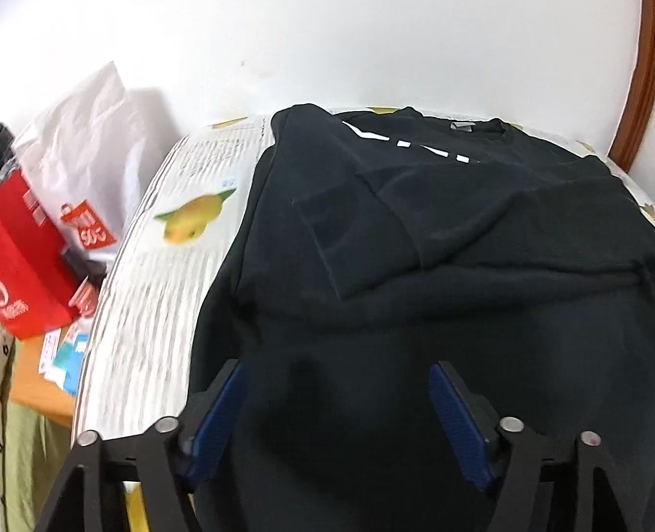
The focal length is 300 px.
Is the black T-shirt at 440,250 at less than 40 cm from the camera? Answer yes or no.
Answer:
yes
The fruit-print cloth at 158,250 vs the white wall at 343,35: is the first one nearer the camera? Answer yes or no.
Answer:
yes
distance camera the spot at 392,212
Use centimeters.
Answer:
The spot at 392,212 sits about 22.0 cm away.
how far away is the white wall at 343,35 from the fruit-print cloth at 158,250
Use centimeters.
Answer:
Best guess: 38.5 cm.
